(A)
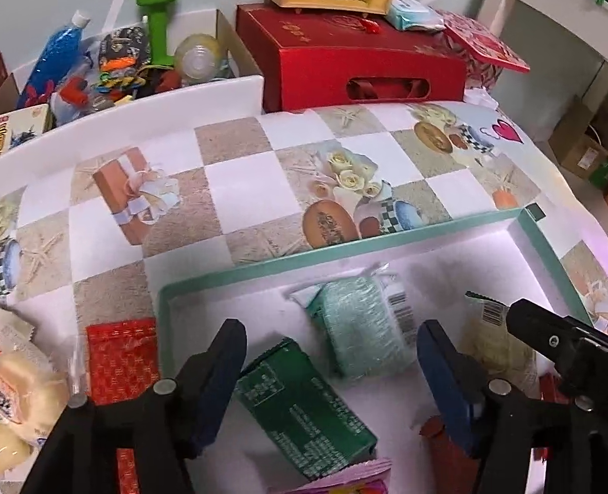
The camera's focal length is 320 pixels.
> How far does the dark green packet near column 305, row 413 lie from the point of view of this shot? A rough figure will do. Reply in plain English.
It's about 0.14 metres away.
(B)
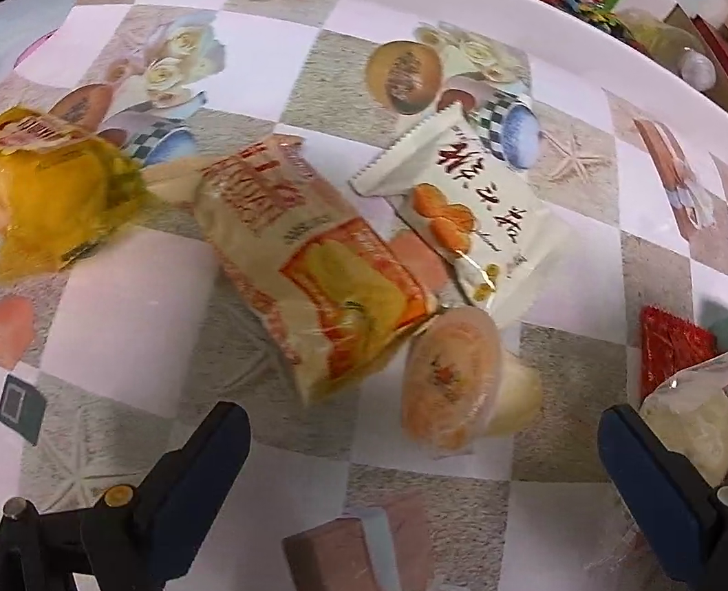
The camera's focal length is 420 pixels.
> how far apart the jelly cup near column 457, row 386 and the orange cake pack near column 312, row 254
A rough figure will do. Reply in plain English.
Roughly 0.06 metres in a straight line.
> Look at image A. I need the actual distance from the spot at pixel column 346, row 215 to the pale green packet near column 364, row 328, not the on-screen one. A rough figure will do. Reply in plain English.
Somewhere around 0.10 metres.
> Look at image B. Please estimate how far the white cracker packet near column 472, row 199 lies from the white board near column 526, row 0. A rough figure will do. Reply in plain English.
Just about 0.18 metres.
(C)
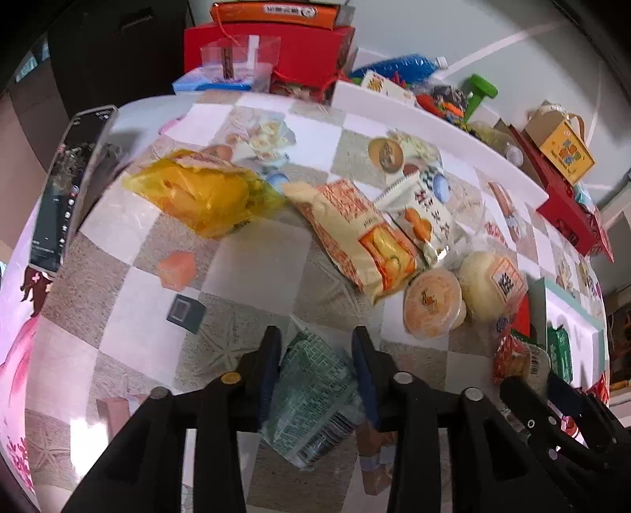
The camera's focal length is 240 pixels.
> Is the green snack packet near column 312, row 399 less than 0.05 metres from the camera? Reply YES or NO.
NO
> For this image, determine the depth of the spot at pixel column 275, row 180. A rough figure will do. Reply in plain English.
Approximately 0.19 metres.
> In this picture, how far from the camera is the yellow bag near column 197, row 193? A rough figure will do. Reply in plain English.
Around 0.13 metres.
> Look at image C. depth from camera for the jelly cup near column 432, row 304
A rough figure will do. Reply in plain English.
0.15 metres from the camera.
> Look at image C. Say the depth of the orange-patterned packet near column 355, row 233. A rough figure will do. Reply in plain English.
That's 0.15 metres.
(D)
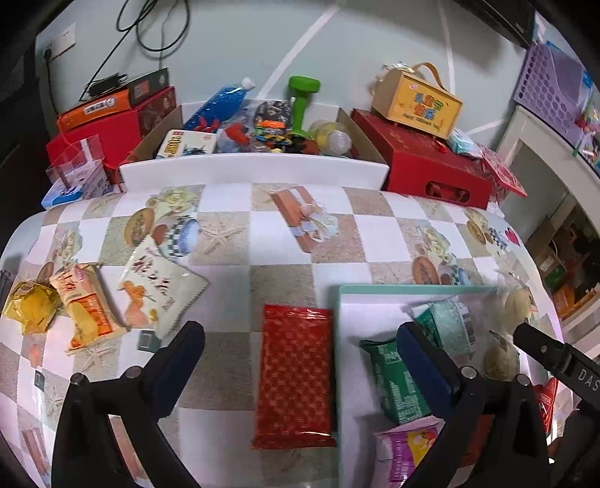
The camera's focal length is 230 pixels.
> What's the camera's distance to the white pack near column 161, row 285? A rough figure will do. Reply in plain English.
Somewhere near 0.18 metres.
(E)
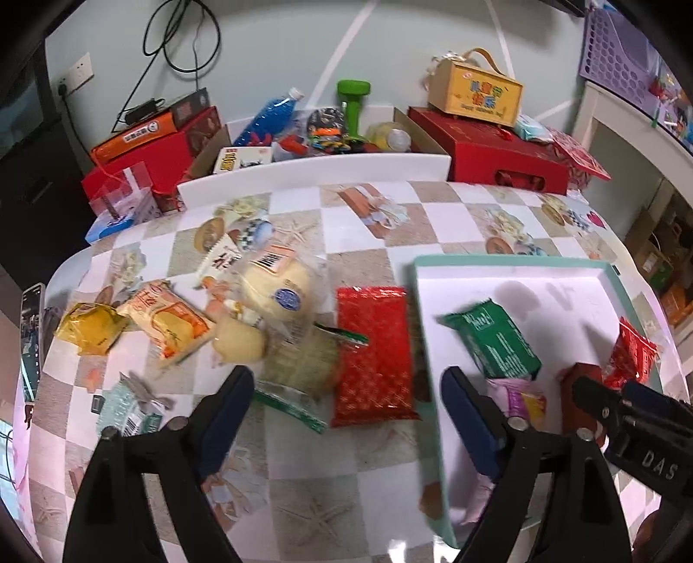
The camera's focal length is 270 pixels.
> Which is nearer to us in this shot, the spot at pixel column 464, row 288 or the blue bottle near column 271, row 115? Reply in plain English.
Going with the spot at pixel column 464, row 288.
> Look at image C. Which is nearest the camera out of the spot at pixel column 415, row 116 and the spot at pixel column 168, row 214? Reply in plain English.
That would be the spot at pixel column 168, row 214.
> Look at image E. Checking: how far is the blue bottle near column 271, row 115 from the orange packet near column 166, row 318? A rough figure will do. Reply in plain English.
Straight line: 0.47 metres.
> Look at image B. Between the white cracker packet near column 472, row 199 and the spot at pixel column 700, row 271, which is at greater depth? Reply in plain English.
My answer is the spot at pixel column 700, row 271.
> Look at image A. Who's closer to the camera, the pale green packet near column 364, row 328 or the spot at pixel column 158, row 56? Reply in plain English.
Closer: the pale green packet near column 364, row 328
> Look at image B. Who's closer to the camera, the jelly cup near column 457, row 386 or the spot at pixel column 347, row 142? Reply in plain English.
Going with the jelly cup near column 457, row 386.
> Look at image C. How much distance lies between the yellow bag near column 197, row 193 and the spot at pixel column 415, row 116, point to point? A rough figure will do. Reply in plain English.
0.29 metres or so.
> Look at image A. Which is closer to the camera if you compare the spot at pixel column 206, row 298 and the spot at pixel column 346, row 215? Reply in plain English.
The nearer one is the spot at pixel column 206, row 298.
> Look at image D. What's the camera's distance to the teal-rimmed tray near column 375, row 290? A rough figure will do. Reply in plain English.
Roughly 0.20 metres.
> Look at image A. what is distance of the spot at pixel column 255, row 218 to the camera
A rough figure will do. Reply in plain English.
Approximately 0.23 metres.
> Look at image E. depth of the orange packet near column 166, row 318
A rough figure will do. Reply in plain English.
Approximately 0.18 metres.
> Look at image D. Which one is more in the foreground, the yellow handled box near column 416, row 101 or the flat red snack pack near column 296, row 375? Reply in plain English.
Going with the flat red snack pack.
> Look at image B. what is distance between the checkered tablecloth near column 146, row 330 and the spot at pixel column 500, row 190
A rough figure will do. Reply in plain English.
~0.15 metres
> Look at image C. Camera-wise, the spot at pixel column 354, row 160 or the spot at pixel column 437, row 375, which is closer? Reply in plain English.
The spot at pixel column 437, row 375, by the look of it.
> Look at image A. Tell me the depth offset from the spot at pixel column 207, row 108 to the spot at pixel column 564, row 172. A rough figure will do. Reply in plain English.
The gap is 0.88 metres.
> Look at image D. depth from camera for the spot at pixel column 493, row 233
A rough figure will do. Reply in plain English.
About 0.31 metres.
